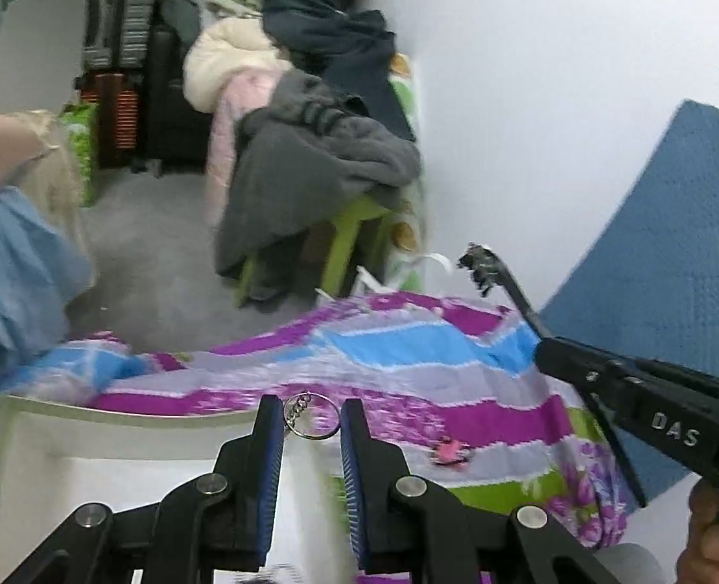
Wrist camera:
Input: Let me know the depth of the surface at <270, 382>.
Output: Roughly 39.3 cm from the viewpoint.
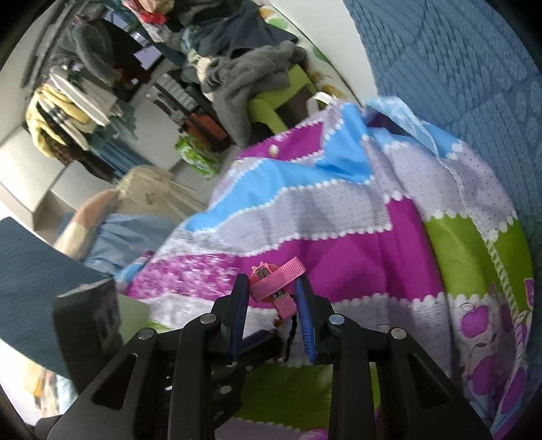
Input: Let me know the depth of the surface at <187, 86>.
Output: Roughly 115.6 cm from the viewpoint.
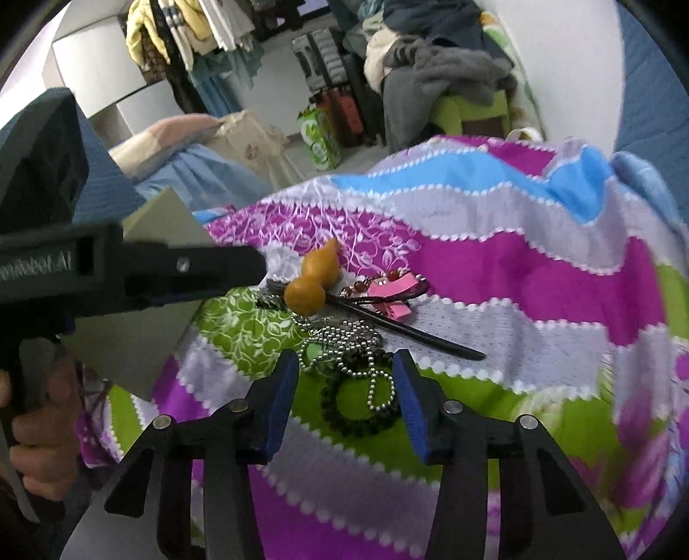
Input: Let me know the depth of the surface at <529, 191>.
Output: Roughly 18.1 cm from the viewpoint.
